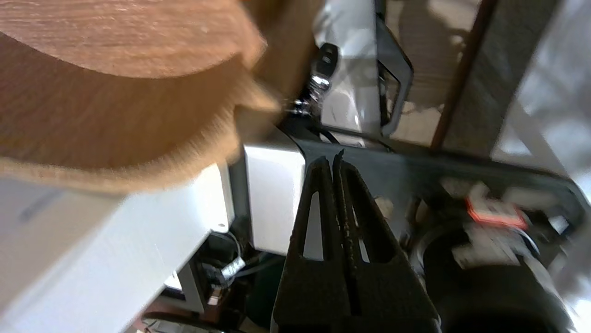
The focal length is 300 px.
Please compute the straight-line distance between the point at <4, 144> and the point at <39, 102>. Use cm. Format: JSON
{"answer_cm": 4.3}
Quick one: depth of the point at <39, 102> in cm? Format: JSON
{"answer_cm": 23.4}
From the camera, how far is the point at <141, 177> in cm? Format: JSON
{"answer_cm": 19.7}
